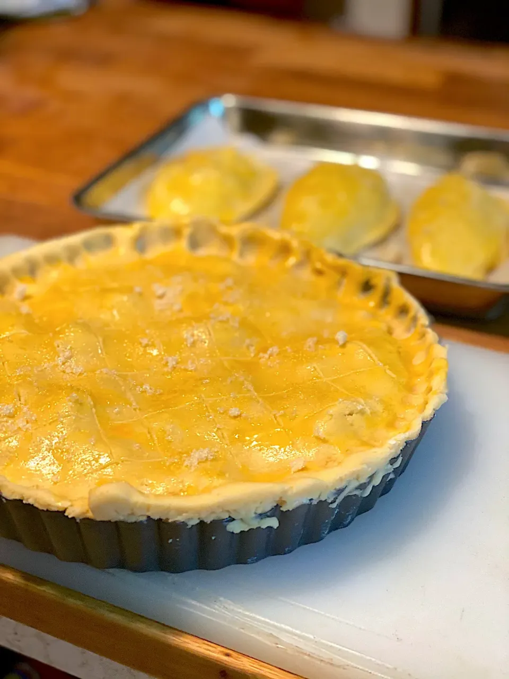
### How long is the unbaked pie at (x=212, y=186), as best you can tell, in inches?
4.7in

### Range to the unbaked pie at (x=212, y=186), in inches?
36.2in

